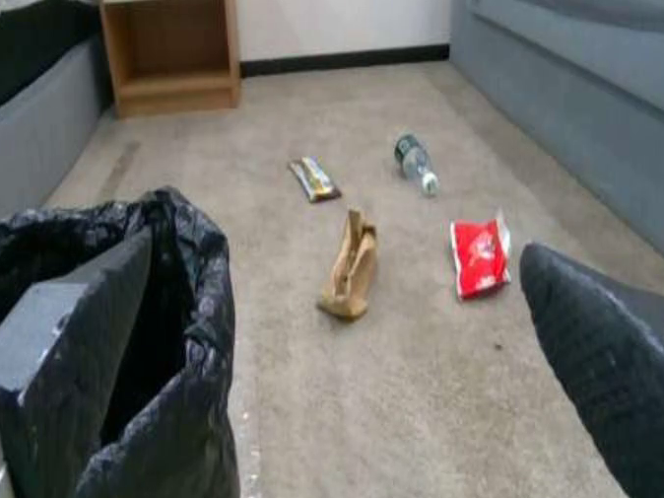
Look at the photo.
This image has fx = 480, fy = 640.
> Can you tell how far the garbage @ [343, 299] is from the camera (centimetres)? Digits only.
72.4
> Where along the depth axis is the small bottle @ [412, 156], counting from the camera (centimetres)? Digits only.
109.5
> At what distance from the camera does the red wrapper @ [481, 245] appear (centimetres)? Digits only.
81.5
